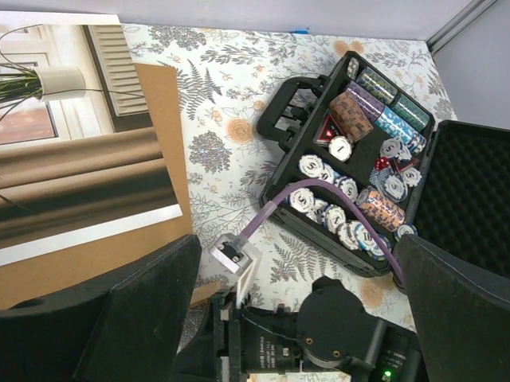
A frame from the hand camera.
Compute the distance along the gripper's forward axis from the finger tips to the pane seen at (26, 125). No need to be exact.
Answer:
23 cm
Could you tell me how far to the left or right the pane seen at (26, 125) is from the fingers? No need to be exact.
Answer:
left: 31 cm
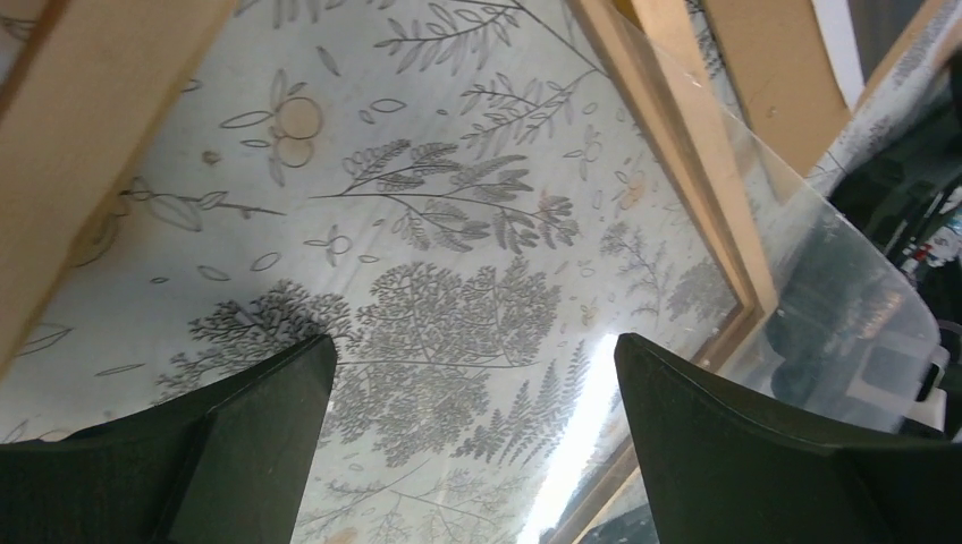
Could you tell me how far to the left or right the brown backing board seen at (108, 61) is from the fingers? No need to be exact.
Answer:
left: 6 cm
